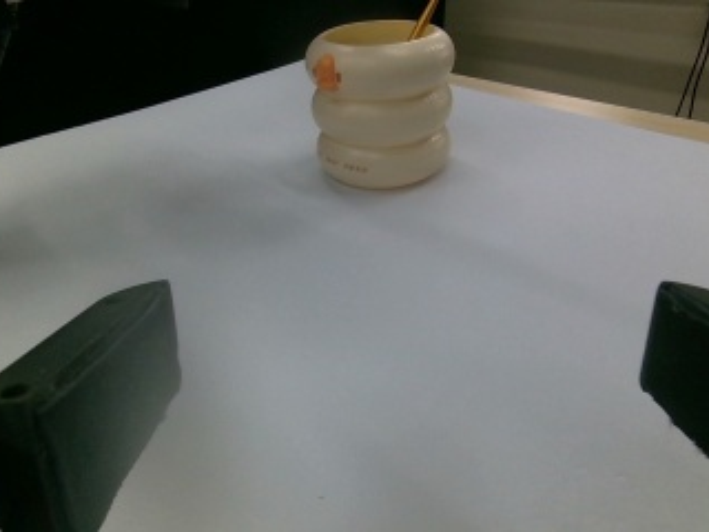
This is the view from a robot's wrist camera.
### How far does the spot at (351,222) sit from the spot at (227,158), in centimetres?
I get 16.5 centimetres.

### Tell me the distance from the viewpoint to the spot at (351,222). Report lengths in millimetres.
Roughly 321 millimetres from the viewpoint.

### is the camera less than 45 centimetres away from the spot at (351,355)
yes

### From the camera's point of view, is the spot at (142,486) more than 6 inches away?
yes

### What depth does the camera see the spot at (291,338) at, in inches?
That's 9.5 inches.

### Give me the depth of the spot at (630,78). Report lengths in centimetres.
Its depth is about 133.9 centimetres.

